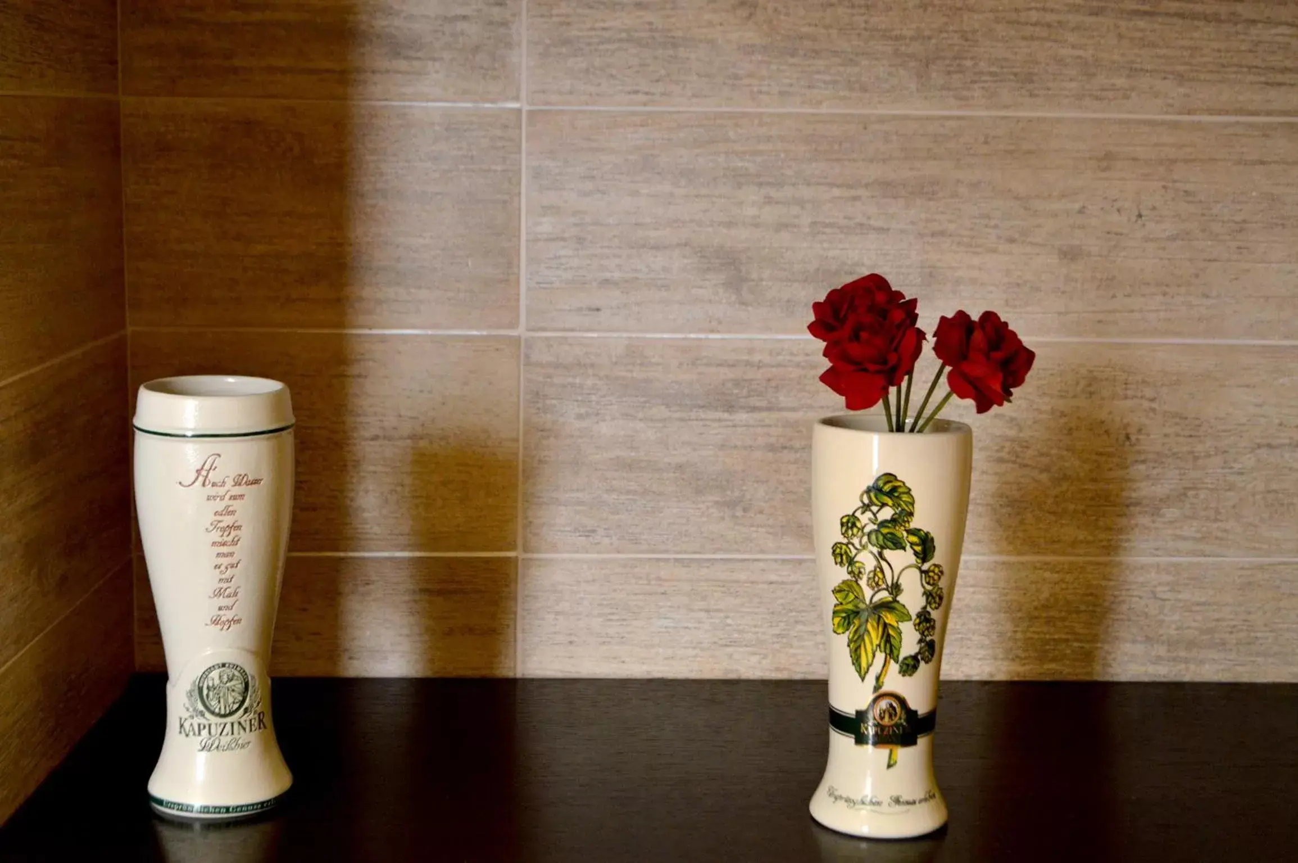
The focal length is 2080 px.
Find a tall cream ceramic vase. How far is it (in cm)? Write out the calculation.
Position in the image: (217, 582)
Edges: (213, 375), (221, 815)
Size in the image = sqrt((221 - 213)^2 + (815 - 375)^2) = 440 px
Real size: about 24.0 cm
Depth = focal length * real size / size in the image = 2080 * 24.0 / 440 = 113.5 cm
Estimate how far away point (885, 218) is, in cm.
134.6
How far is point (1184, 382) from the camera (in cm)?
137.4
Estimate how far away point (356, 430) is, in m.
1.354
